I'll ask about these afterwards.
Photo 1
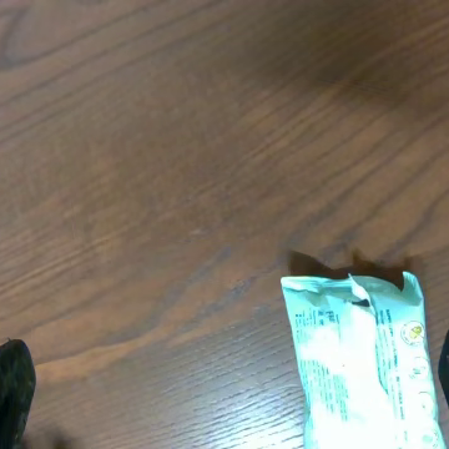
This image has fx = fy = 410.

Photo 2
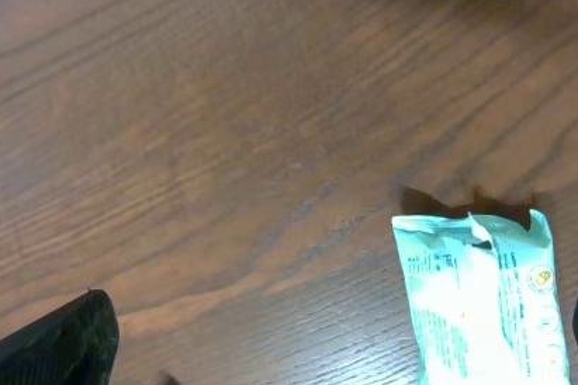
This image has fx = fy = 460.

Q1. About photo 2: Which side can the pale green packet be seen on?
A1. Right

